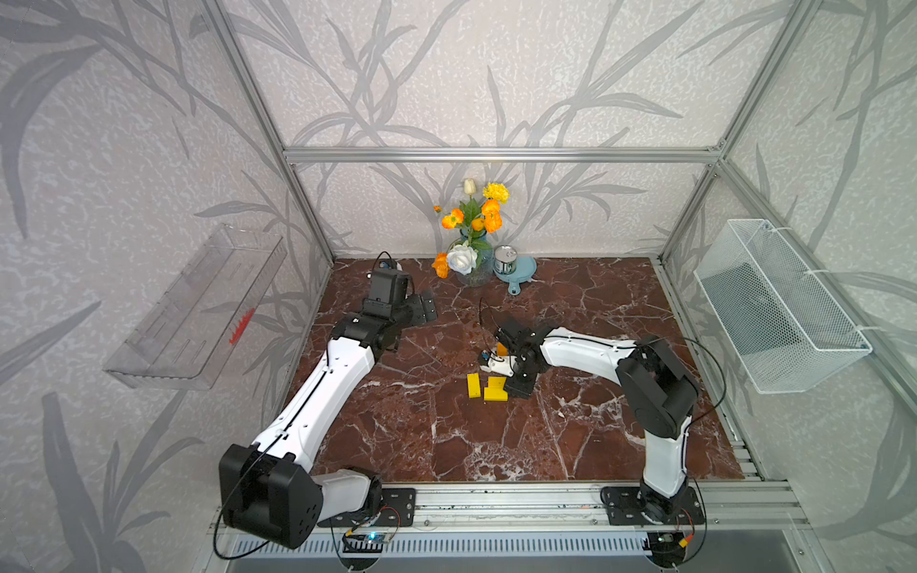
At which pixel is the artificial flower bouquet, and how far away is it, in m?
(481, 213), 0.786 m
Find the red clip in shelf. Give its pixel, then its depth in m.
(242, 324), 0.670 m
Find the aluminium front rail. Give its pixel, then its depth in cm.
(765, 507), 76.4 cm
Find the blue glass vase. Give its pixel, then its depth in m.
(472, 239), 1.009 m
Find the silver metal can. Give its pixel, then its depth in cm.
(505, 254), 116.3 cm
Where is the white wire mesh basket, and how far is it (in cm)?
(807, 344), 59.6 cm
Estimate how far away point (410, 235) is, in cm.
121.0
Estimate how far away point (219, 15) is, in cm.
71.5
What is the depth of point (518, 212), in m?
1.142
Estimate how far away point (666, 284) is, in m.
1.199
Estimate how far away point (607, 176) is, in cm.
104.5
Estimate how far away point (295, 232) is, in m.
1.068
